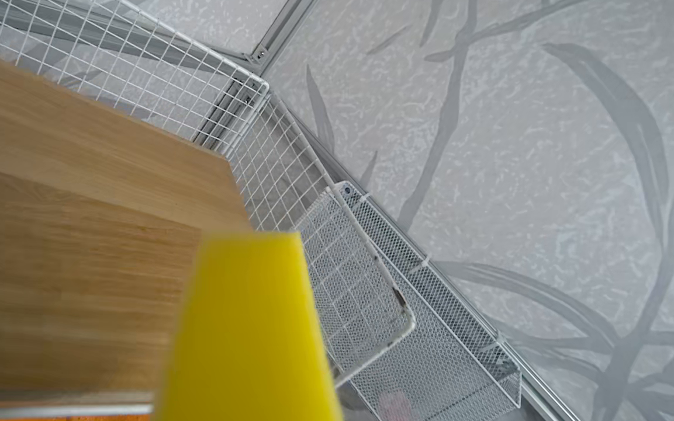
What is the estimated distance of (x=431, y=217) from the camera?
26.50 inches

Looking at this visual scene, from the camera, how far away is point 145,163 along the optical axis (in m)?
0.24

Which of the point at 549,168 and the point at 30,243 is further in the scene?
the point at 549,168

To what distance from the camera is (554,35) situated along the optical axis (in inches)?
23.13

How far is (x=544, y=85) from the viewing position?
1.970 feet

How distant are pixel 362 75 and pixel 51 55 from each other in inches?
18.38

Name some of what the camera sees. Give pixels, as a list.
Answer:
- white mesh basket (416, 360)
- yellow sponge (246, 375)

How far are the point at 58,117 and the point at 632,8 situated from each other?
65.5cm

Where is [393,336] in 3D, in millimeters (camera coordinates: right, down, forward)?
(24, 56, 207)

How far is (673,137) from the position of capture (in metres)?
0.57

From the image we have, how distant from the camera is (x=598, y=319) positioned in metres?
0.63

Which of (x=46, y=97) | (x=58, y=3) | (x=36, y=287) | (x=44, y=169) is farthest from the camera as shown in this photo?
(x=58, y=3)

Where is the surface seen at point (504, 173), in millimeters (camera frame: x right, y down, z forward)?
(229, -54, 633)

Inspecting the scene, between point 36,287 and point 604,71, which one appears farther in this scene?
point 604,71

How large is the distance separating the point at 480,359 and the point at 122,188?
58.7 centimetres

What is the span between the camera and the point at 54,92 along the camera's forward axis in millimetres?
211

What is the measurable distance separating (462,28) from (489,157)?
0.18m

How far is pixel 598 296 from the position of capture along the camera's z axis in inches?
24.52
